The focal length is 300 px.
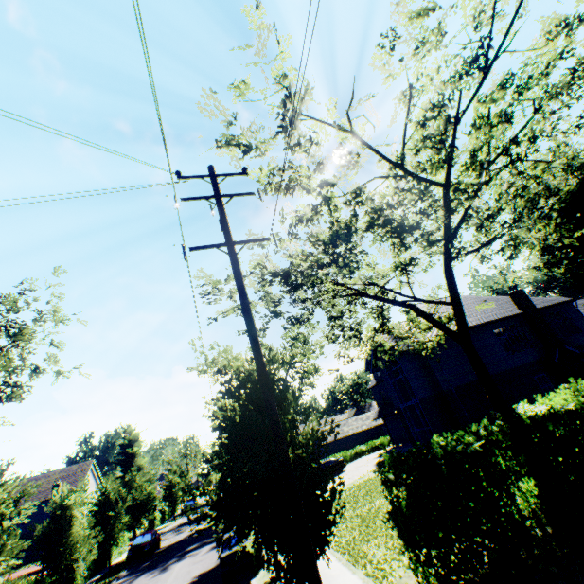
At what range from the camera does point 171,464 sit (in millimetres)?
73234

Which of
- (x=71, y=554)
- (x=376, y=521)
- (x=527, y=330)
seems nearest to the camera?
(x=376, y=521)

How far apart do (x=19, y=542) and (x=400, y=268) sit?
19.6 meters

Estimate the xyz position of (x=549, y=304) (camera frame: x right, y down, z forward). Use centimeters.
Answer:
(2057, 96, 2405)

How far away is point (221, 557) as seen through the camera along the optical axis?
13377 mm

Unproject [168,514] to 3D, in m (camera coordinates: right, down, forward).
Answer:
(-21.00, 37.62, 51.94)

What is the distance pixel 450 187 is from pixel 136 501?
36951 mm

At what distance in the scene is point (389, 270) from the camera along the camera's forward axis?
15.6 metres

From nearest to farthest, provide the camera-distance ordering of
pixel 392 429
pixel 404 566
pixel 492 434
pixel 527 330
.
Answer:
1. pixel 492 434
2. pixel 404 566
3. pixel 527 330
4. pixel 392 429

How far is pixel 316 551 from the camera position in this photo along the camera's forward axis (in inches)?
253

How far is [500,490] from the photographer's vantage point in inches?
309

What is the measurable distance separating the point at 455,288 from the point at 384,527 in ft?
35.6

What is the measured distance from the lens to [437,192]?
10691mm

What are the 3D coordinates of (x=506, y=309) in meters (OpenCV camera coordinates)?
(17.09, 1.40, 23.98)

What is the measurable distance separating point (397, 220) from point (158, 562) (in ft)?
93.0

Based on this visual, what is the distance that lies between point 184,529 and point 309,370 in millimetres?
22413

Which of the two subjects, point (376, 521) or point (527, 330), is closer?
point (376, 521)

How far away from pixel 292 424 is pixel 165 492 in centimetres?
4955

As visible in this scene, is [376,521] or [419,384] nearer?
[376,521]

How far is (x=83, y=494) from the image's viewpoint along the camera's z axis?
18.4 metres

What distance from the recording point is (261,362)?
21.0 feet

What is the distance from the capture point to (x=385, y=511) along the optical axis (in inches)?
600

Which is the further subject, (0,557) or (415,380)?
(415,380)
